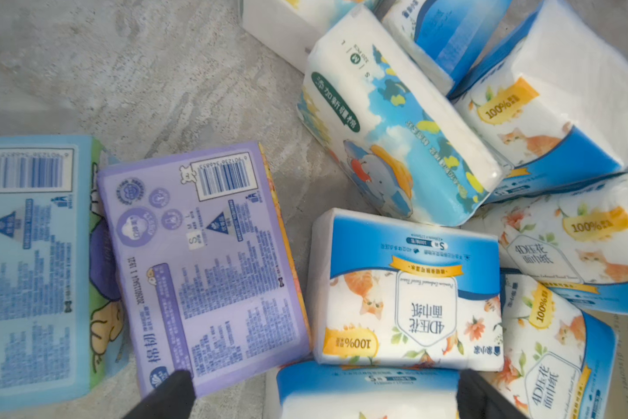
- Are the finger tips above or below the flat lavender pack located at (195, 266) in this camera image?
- In the camera image, the finger tips are below the flat lavender pack located at (195, 266).
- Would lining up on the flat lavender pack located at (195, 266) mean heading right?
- no
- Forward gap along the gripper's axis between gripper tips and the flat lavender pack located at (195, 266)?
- Counting only the direction the gripper points, the flat lavender pack located at (195, 266) is ahead of the jaw tips by 80 millimeters.
